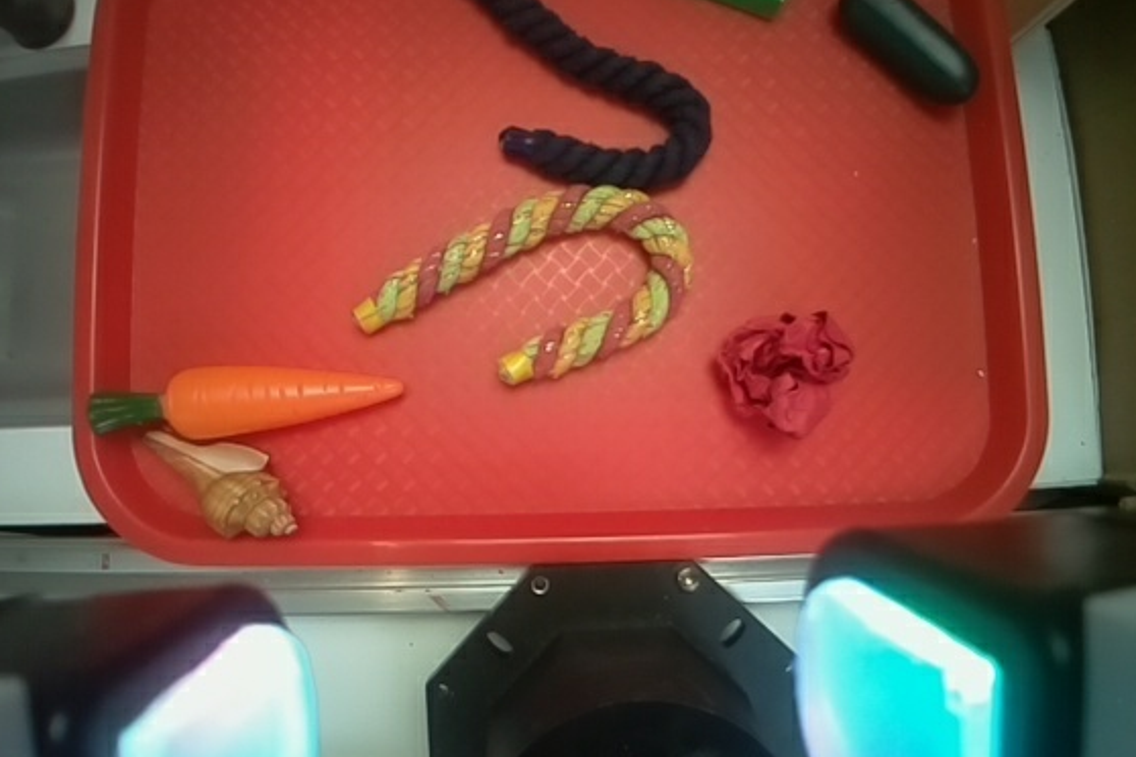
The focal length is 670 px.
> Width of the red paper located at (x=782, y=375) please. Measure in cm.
around 5.0 centimeters
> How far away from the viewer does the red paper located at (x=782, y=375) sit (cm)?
around 29.7 centimeters
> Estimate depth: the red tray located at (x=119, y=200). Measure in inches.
around 11.8 inches
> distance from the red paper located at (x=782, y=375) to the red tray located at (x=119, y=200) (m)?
around 0.314 meters
